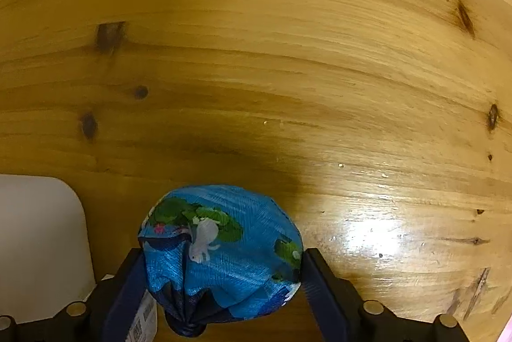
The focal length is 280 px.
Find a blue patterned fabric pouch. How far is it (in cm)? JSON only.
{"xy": [222, 249], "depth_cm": 9.7}
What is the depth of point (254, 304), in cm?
9.8
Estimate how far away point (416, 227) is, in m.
0.14
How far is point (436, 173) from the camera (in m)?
0.13
